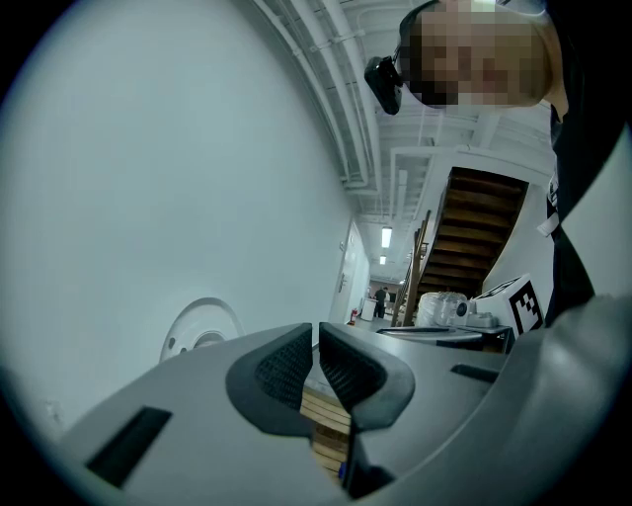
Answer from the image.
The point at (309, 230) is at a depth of 1.39 metres.
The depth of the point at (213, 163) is 0.52 metres.
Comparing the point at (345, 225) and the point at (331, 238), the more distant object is the point at (345, 225).
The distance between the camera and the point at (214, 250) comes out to 0.59 metres.
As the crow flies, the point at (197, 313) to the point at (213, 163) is 0.63 metres.
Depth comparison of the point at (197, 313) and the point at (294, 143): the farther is the point at (294, 143).
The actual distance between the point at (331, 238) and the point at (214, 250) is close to 1.51 metres.
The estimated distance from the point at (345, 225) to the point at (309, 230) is 1.23 metres.
